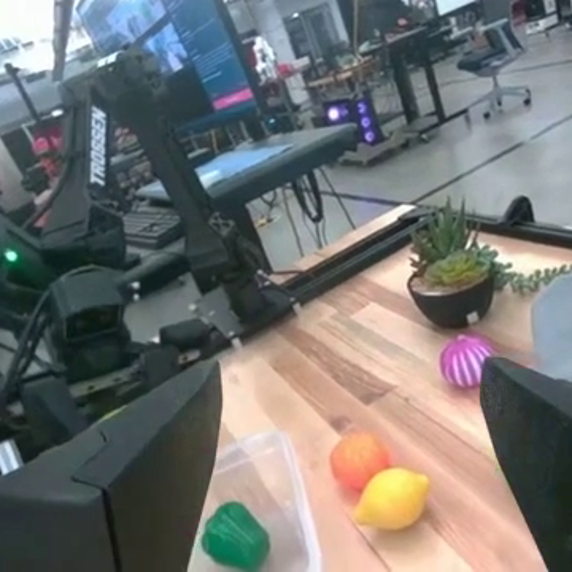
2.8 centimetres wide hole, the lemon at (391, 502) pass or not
No

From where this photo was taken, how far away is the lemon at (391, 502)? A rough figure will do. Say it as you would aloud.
Thirty-nine centimetres

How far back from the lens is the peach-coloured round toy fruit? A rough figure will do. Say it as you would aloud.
Forty-four centimetres

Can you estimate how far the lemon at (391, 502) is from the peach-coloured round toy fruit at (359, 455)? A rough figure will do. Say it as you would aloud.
Six centimetres

